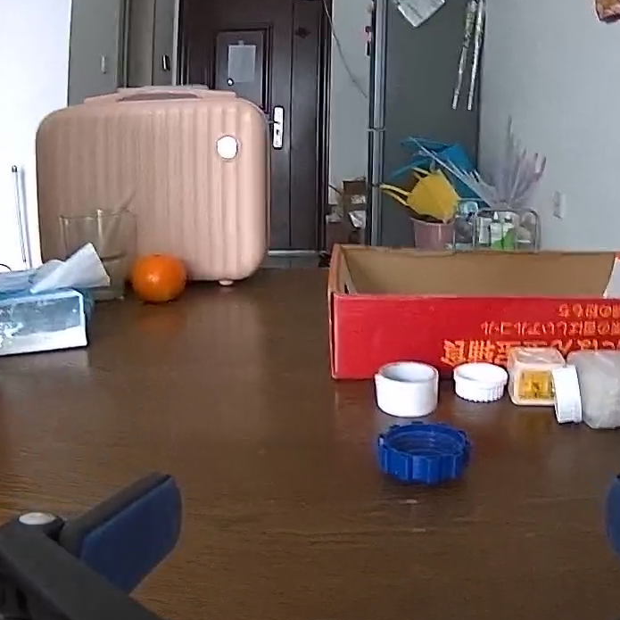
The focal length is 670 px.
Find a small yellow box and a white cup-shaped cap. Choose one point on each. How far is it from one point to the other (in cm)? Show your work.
Small yellow box: at (534, 385), depth ≈ 48.0 cm
White cup-shaped cap: at (406, 390), depth ≈ 45.9 cm
Offset across the image ≈ 9.4 cm
Depth offset = 48.0 − 45.9 = 2.1 cm
Total distance = √(offset across the image² + depth offset²) = √(9.4² + 2.1²) = 9.6 cm
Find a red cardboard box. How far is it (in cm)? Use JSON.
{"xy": [516, 321], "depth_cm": 52.0}
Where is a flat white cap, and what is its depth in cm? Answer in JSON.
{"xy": [479, 381], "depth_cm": 49.9}
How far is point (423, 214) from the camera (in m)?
3.063
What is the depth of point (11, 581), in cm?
7.7
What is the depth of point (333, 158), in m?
5.008
